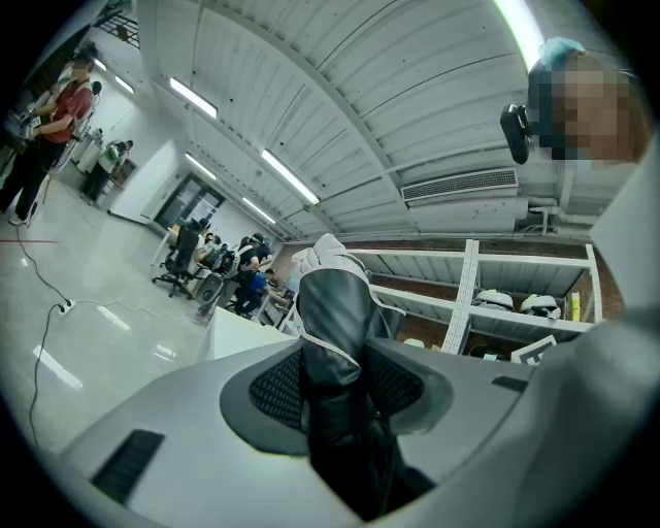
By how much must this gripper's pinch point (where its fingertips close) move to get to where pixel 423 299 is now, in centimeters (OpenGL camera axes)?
(70.2, -23.4, -98.1)

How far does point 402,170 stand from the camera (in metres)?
1.714

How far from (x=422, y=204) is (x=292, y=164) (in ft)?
7.457

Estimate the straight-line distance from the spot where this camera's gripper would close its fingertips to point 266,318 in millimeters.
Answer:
4237

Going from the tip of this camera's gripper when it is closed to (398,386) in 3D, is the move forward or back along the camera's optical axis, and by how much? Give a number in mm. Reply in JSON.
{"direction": "back", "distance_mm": 51}

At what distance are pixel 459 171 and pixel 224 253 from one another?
3098 millimetres

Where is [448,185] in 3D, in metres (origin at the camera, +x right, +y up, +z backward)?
(1.226, 0.818, -1.318)

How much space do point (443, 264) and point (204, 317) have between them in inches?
118.17

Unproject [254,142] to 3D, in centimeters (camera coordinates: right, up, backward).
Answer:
(-144.7, 224.4, -231.5)

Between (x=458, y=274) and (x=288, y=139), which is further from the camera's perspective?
(x=288, y=139)

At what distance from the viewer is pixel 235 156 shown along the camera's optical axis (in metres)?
2.891

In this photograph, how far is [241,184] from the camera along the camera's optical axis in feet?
13.079

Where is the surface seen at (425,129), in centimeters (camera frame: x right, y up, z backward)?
(93.7, 133.4, -113.2)

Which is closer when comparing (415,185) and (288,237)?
(415,185)

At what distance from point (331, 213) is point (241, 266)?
223.3 centimetres

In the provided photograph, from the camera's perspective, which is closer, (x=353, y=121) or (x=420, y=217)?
(x=353, y=121)

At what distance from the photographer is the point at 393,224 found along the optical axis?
2.713 meters

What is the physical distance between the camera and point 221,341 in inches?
17.27

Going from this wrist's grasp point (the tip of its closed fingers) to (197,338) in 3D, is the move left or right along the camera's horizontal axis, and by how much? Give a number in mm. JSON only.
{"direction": "left", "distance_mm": 1460}

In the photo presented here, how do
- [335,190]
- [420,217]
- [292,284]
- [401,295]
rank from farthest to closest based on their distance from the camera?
[292,284], [335,190], [420,217], [401,295]

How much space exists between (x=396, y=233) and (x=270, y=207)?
3.940 m

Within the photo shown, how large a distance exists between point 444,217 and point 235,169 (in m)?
4.744

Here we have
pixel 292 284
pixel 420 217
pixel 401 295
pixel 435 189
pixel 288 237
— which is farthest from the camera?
pixel 288 237

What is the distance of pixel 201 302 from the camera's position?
166.7 cm

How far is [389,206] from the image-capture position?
239.3 centimetres

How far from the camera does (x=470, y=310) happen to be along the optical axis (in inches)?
32.69

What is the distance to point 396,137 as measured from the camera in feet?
4.503
